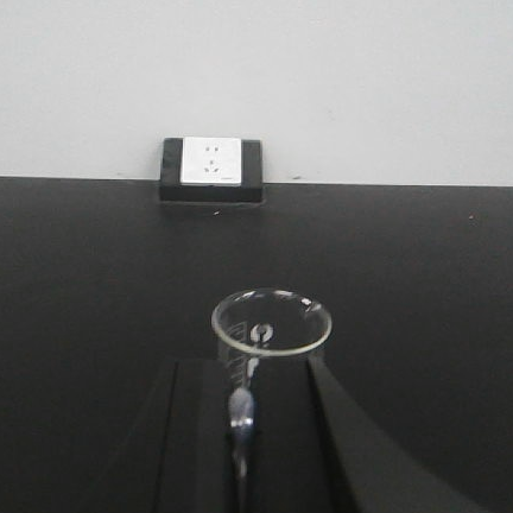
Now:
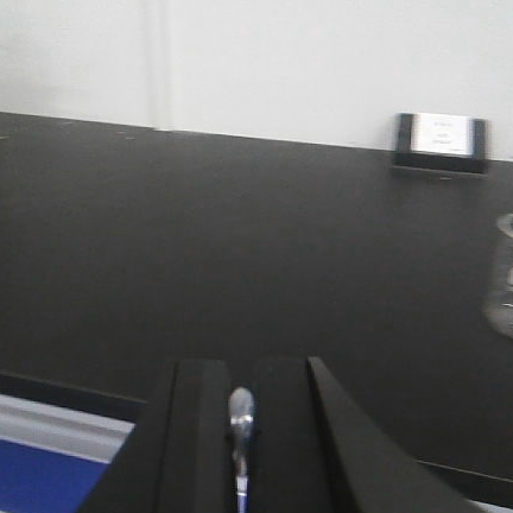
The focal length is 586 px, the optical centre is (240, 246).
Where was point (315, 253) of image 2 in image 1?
[17, 352]
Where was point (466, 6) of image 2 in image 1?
[217, 13]
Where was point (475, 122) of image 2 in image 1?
[245, 145]
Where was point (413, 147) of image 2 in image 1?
[181, 178]
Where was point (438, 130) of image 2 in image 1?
[207, 156]
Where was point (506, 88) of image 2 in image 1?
[274, 104]
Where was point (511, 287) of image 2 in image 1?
hidden
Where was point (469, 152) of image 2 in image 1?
[239, 180]
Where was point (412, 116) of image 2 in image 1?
[180, 141]
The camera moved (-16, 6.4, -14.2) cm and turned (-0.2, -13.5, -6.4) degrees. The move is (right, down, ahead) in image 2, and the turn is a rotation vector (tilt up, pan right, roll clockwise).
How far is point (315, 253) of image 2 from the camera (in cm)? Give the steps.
Match in image 1: (17, 352)
Lens distortion: small
Without the rotation = (17, 352) rotated by (0.2, 13.5, 6.4) degrees = (155, 327)
Shift in x = 155 − 315 = -160 px
Pixels from centre = 155 − 240 = -85 px
Depth = (focal length × move right − pixels from centre × move ahead) / shift = (586 × (-16) − (-85) × (-14.2)) / (-160) = (-9376 − 1207) / (-160) = -10583 / (-160) = 66.1 cm
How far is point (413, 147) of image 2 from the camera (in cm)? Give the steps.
Match in image 1: (181, 178)
Lens distortion: small
Without the rotation = (181, 178) rotated by (0.2, 13.5, 6.4) degrees = (328, 177)
Shift in x = 328 − 413 = -85 px
Pixels from centre = 328 − 240 = 88 px
Depth = (focal length × move right − pixels from centre × move ahead) / shift = (586 × (-16) − 88 × (-14.2)) / (-85) = (-9376 − (-1249.6)) / (-85) = -8126.4 / (-85) = 95.6 cm
